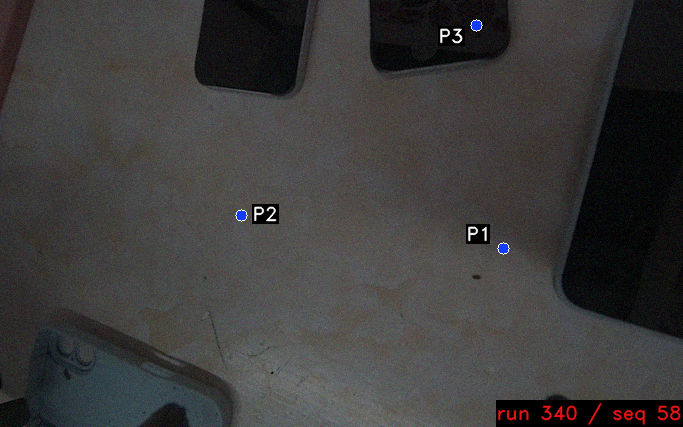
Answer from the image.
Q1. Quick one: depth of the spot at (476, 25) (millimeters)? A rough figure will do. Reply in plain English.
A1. The camera depth at the spot at (476, 25) is 176mm.

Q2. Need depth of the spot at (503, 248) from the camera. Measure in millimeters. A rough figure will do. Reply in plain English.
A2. From the lens, the spot at (503, 248) is about 177mm away.

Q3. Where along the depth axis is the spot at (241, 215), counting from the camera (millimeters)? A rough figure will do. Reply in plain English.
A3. The depth of the spot at (241, 215) is 223mm.

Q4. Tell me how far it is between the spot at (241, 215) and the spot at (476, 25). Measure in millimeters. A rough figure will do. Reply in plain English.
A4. As the crow flies, the spot at (241, 215) to the spot at (476, 25) is 161mm.

